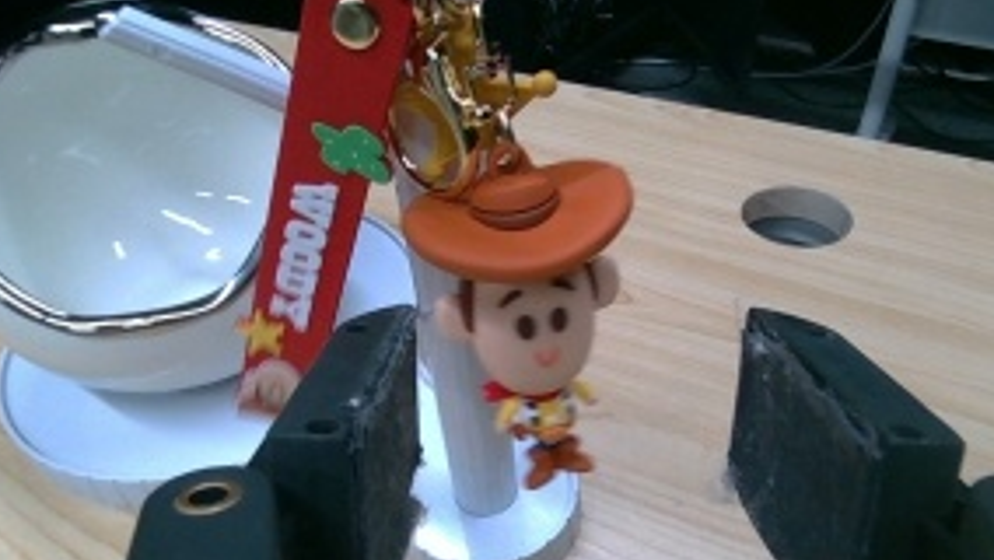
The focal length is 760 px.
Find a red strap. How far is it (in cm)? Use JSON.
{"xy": [344, 75], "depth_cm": 12.4}
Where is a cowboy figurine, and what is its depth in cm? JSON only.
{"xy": [519, 236], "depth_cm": 12.7}
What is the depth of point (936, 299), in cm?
30.6
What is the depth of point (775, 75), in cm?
189.4
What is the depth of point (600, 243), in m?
0.126
